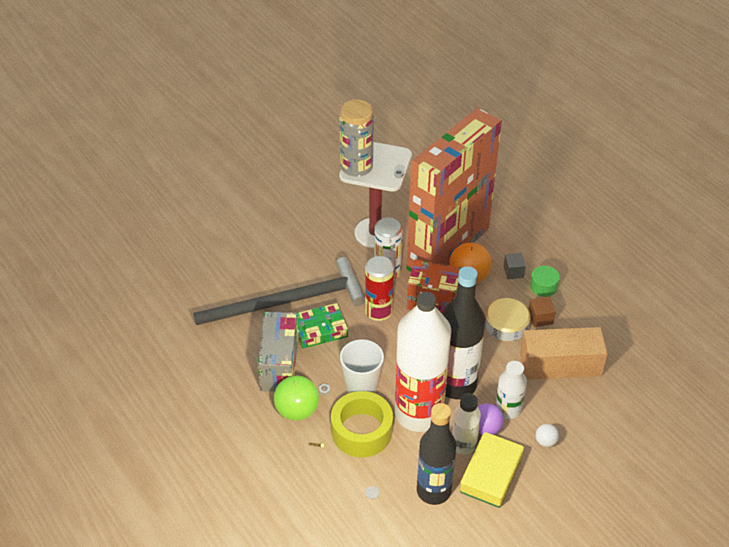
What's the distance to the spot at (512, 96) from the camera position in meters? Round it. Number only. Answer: 2.7
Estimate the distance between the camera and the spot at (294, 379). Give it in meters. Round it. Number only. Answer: 2.0
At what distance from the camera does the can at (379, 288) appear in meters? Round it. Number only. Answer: 2.1
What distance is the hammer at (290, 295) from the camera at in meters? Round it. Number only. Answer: 2.2
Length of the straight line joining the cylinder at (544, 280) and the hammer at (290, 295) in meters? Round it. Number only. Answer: 0.5
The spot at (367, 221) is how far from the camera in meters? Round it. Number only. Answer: 2.4
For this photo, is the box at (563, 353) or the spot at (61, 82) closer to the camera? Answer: box at (563, 353)
